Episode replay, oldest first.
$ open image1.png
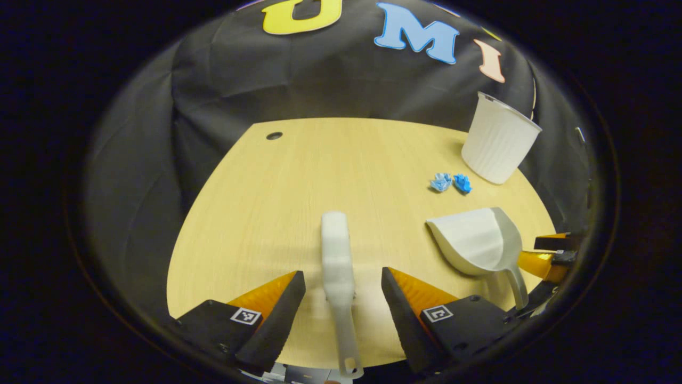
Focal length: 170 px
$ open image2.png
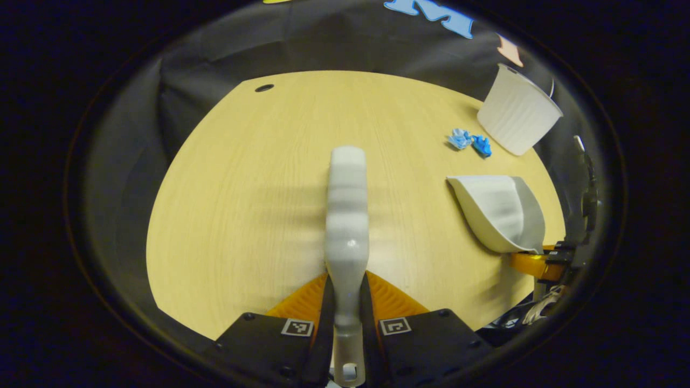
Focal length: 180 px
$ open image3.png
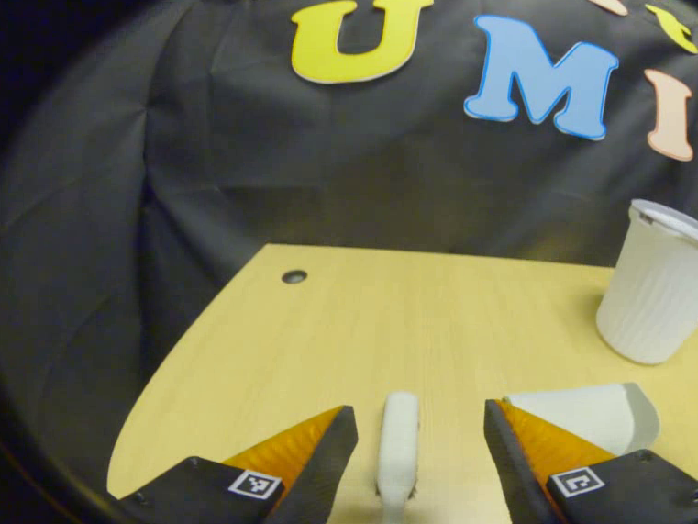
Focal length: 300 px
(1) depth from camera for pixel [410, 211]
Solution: It's about 55.6 cm away.
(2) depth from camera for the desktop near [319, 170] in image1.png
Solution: Maybe 37.9 cm.
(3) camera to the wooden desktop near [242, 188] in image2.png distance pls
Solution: About 20.4 cm.
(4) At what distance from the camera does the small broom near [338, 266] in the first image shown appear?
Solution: The small broom near [338, 266] in the first image shown sits about 17.5 cm away.
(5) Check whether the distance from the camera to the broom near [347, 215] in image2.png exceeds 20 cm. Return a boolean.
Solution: false
